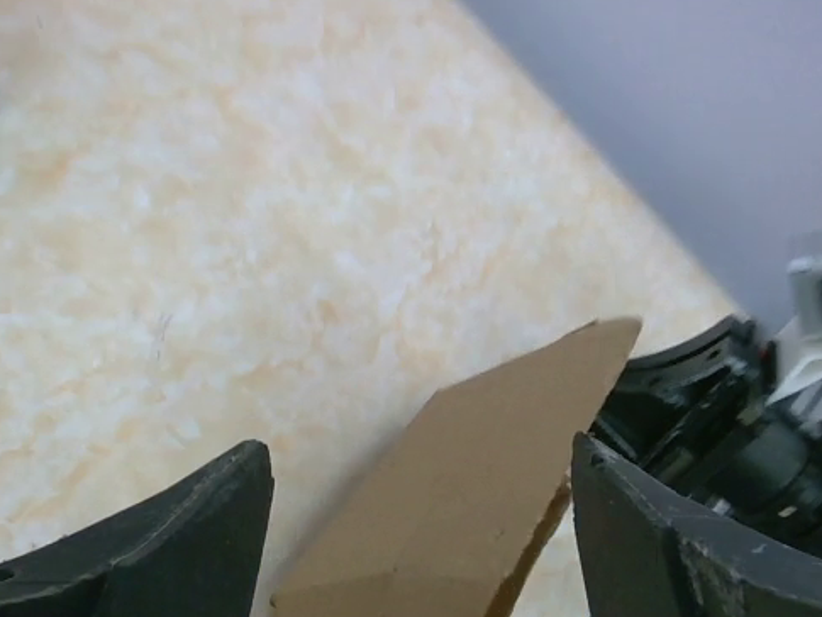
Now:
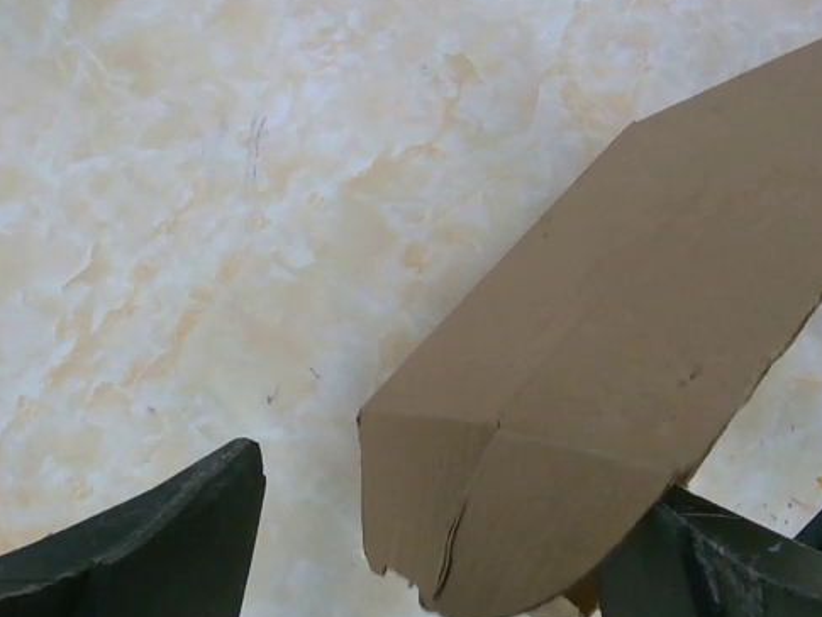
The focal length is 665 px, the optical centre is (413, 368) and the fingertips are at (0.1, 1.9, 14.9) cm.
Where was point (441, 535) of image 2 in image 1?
out of view
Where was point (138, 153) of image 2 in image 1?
[55, 319]
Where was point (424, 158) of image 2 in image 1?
[295, 371]
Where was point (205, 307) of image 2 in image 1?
[100, 460]
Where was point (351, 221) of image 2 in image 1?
[234, 408]
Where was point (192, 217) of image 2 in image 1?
[97, 382]
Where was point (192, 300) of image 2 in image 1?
[88, 453]
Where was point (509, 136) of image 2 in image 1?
[357, 367]
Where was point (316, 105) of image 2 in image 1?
[215, 314]
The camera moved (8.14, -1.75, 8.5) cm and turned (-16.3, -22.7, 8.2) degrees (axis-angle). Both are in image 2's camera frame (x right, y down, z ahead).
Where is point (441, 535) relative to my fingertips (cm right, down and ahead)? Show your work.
Same point in image 1: out of view, so can't triangulate
Depth by eye ~ 15.1 cm
Right of the camera = (x - centre x) * depth / focal length = (441 - 413) * 15.1 / 665 = 0.6 cm
Down from the camera = (y - centre y) * depth / focal length = (535 - 368) * 15.1 / 665 = 3.8 cm
Offset = (right, down, depth) - fingertips = (0.6, 3.8, 15.1) - (0.1, 1.9, 14.9) = (0.5, 1.9, 0.2) cm
If I closed now, would that point be between the fingertips? maybe
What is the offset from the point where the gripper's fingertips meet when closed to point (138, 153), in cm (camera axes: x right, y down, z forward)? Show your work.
Same point in image 1: (55, 319)
Lens distortion: small
With the camera's turn undone = (55, 319) rotated by (16.3, 22.7, -8.2) degrees = (323, 167)
Shift in x = 323 - 138 = 185 px
Pixels from centre = 323 - 413 = -90 px
Depth = (focal length * move right - pixels from centre * move ahead) / shift = (665 * 8.14 - (-90) * 8.5) / 185 = (5413.1 - (-765)) / 185 = 6178.1 / 185 = 33.4 cm
Right of the camera ~ -14.0 cm
Down from the camera ~ -10.9 cm
Offset = (right, down, depth) - fingertips = (-14.0, -10.9, 33.4) - (0.1, 1.9, 14.9) = (-14.1, -12.8, 18.5) cm
If I closed now, would that point be between the fingertips? no
